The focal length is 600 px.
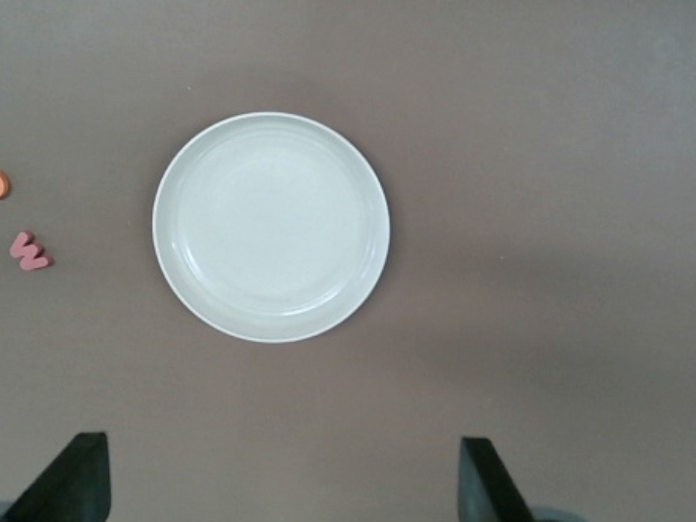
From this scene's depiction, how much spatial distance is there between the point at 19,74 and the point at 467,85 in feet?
1.233

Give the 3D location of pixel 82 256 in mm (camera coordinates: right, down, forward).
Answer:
(-239, -4, 526)

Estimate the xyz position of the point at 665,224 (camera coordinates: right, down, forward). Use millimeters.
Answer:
(279, -33, 528)

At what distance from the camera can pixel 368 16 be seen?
476 mm

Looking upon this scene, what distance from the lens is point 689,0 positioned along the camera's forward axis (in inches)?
18.82

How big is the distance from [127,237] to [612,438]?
49.1 centimetres

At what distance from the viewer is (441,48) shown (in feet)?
1.588

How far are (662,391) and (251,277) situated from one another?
1.306ft

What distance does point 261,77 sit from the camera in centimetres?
48.7

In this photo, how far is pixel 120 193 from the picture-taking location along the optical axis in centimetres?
51.2

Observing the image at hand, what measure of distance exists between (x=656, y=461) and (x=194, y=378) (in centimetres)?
45.1

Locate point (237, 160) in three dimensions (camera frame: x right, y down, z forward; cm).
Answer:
(-9.4, -8.5, 50.0)

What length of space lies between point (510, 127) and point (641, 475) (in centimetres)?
36.5

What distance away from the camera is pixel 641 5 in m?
0.478

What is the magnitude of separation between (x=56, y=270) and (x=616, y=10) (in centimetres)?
53.0

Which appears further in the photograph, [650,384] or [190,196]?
[650,384]

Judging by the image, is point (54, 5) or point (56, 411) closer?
point (54, 5)

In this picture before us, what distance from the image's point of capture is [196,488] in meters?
0.593

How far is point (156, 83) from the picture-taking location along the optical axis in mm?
487

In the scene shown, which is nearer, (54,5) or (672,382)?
(54,5)

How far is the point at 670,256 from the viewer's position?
536 millimetres
